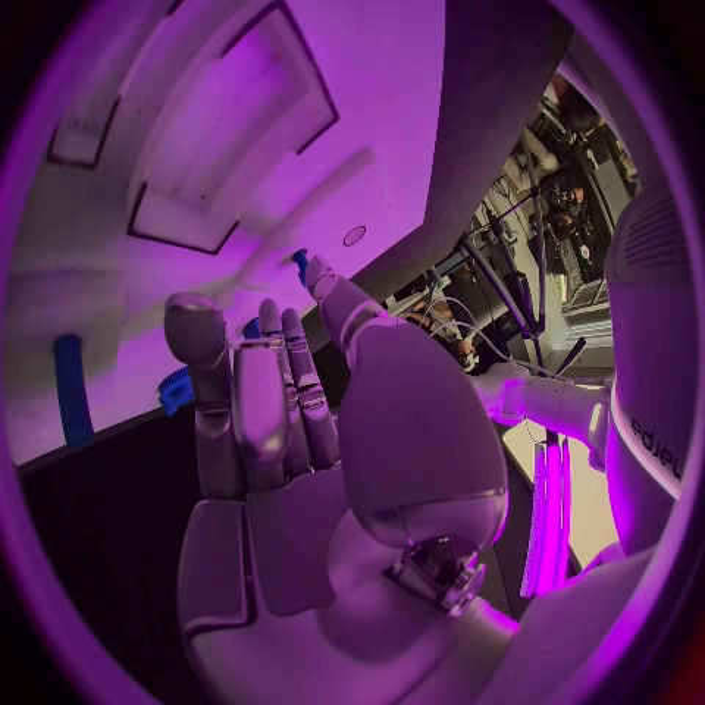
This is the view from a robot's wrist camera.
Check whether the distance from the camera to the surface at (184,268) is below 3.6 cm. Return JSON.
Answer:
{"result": false}
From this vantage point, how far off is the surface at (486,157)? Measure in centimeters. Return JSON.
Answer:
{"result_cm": 14.8}
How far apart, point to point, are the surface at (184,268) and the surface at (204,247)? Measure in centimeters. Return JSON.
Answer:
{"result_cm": 3.5}
